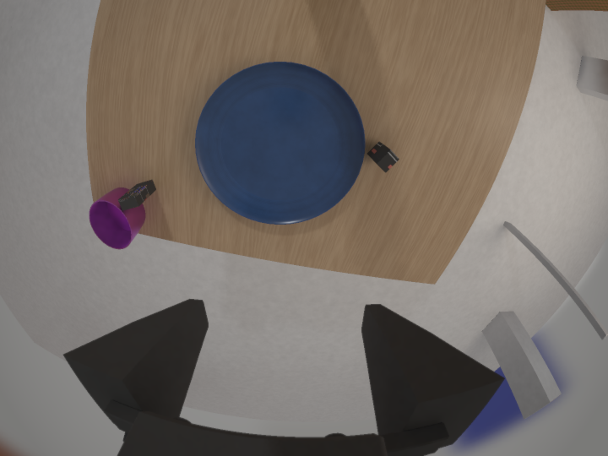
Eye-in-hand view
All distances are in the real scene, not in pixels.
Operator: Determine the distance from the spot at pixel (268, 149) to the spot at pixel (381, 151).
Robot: 17.9 cm
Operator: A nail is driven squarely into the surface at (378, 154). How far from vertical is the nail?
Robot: 89°
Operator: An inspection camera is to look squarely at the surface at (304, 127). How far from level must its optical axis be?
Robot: 90°
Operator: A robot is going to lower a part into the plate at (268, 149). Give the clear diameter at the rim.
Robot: 27.0 cm
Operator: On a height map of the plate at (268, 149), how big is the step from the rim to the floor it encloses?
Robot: 1.8 cm
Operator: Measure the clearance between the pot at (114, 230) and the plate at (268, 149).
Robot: 16.1 cm
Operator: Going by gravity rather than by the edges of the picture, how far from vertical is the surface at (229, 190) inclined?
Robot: 68°
